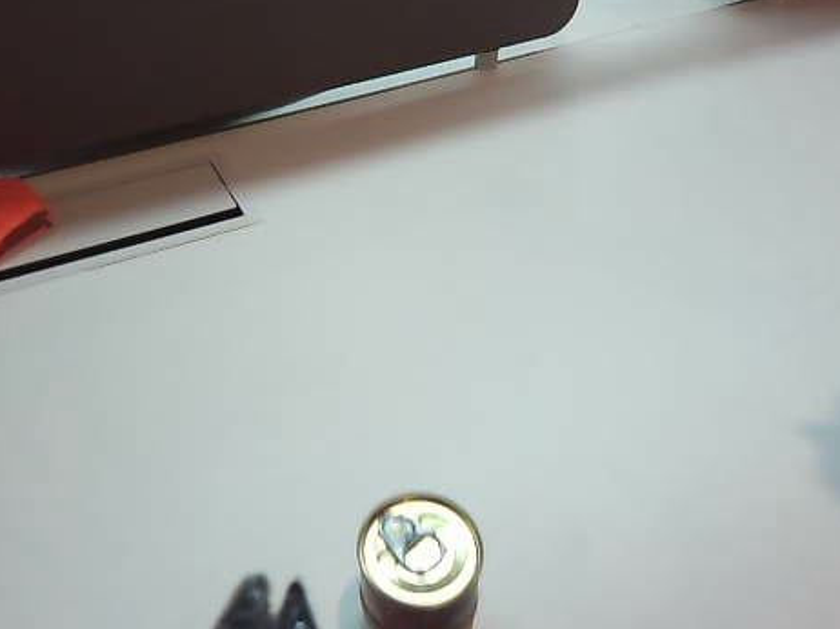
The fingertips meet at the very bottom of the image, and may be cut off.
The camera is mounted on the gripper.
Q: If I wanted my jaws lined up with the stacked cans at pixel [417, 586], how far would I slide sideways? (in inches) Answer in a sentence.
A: The arm's lateral step to align the jaws with the stacked cans at pixel [417, 586] is 1.3 inches right.
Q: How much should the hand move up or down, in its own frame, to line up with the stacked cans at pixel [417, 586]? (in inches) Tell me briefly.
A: It's 7.6 inches down.
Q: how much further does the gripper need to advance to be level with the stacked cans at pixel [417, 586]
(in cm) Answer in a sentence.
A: The approach depth from the fingertips to the stacked cans at pixel [417, 586] is about 17.1 centimeters.
